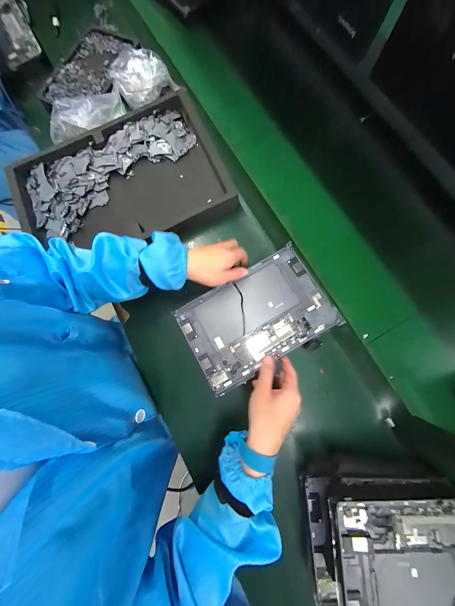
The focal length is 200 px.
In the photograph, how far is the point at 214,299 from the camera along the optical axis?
0.37 metres

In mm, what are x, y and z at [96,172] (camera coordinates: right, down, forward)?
(-280, -281, 417)

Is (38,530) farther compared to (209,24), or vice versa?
(209,24)

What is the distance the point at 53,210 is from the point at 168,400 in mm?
472

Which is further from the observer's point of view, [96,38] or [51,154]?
[96,38]

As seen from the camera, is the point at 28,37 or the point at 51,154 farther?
the point at 28,37

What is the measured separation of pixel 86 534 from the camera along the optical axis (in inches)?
7.29

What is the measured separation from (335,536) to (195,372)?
33.0cm

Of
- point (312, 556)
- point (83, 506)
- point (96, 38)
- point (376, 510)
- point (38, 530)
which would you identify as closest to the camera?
point (38, 530)

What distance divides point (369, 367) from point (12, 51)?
110.2 cm

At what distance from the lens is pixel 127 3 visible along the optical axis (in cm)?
54.3

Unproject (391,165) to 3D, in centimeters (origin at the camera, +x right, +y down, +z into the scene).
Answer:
(40.5, -33.8, 48.1)

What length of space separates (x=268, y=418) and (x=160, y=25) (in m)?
1.01

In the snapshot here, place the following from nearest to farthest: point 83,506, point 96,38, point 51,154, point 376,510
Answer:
1. point 83,506
2. point 376,510
3. point 51,154
4. point 96,38

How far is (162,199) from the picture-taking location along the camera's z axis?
42.7 centimetres

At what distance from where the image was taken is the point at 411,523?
9.57 inches

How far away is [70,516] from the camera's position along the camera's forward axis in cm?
17.4

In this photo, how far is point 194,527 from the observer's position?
25.6cm

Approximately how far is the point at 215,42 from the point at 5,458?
38.35 inches

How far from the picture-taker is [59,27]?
511mm

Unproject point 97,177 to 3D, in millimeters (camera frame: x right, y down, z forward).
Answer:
(-277, -269, 417)

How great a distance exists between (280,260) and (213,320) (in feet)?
0.56

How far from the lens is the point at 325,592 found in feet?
0.94
